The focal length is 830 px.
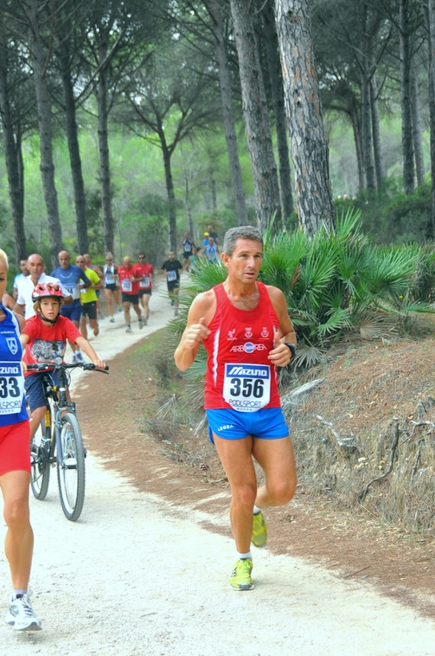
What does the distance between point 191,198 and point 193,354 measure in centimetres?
6076

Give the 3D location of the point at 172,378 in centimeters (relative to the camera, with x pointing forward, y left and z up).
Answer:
(1423, 77, -87)

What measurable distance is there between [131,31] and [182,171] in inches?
1222

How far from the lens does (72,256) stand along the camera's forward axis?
133 ft

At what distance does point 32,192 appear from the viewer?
6559cm

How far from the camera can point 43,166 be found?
71.8 feet

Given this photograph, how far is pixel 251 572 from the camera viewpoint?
5034 millimetres

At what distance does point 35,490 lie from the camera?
299 inches

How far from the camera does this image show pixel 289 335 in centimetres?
501

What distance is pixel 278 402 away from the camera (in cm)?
478

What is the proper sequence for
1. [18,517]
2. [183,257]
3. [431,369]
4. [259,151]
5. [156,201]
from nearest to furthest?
[18,517] → [431,369] → [259,151] → [183,257] → [156,201]

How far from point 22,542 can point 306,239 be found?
6.19m

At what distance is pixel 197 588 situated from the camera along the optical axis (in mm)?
4884

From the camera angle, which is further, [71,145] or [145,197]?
[145,197]

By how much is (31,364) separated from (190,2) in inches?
773

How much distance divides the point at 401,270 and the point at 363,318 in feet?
2.42

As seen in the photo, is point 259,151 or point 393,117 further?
point 393,117

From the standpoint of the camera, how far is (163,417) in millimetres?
10859

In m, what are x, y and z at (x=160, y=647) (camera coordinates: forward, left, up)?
(3.99, 0.28, -1.54)

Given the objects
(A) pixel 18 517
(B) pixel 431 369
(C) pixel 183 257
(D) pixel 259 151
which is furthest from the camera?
(C) pixel 183 257

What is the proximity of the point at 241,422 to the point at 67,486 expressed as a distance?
2.69 meters

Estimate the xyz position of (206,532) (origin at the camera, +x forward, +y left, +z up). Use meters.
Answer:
(6.17, 0.08, -1.53)

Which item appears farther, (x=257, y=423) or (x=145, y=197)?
(x=145, y=197)
